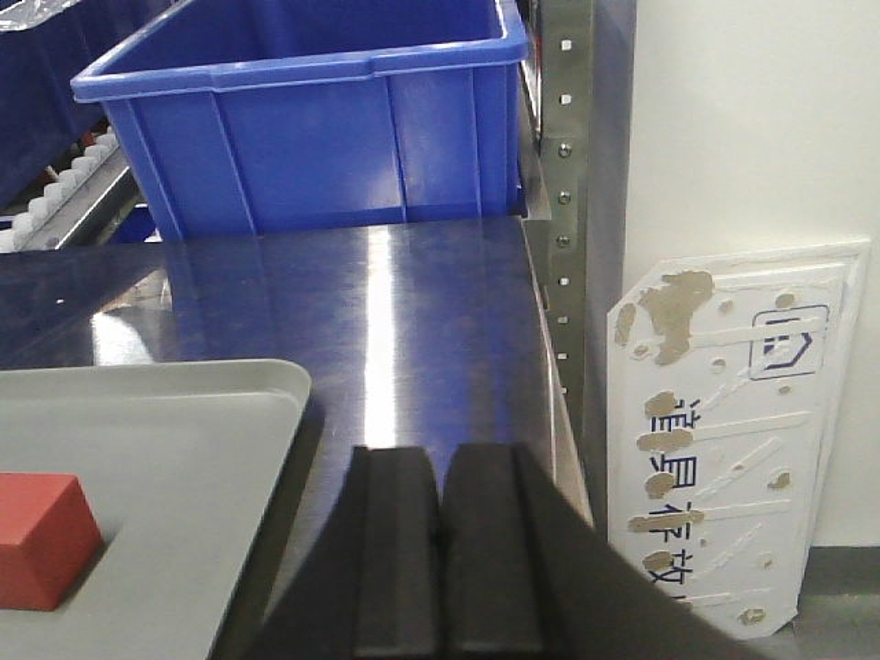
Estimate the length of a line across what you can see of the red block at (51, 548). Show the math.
Physical size ≈ 5.1 cm
Edges: (51, 473), (51, 609)
Size in pixels = 609 - 473 = 136 px
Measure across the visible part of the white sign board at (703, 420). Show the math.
Physical size ≈ 31.2 cm
Edges: (608, 402), (829, 445)
Size in pixels = √((829 - 608)² + (445 - 402)²) = 225 px
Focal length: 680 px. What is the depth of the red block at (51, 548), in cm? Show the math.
Distance = focal length · physical size / size in pixels = 680 · 5.1 / 136 = 25.5 cm
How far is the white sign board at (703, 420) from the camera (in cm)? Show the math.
Distance = focal length · physical size / size in pixels = 680 · 31.2 / 225 = 94.3 cm
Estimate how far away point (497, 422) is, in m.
0.34
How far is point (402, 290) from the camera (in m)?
0.47
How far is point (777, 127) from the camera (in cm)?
73.8
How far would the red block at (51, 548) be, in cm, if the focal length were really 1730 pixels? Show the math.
Distance = focal length · physical size / size in pixels = 1730 · 5.1 / 136 = 64.9 cm
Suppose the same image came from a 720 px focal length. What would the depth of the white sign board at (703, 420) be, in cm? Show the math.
Distance = focal length · physical size / size in pixels = 720 · 31.2 / 225 = 99.8 cm
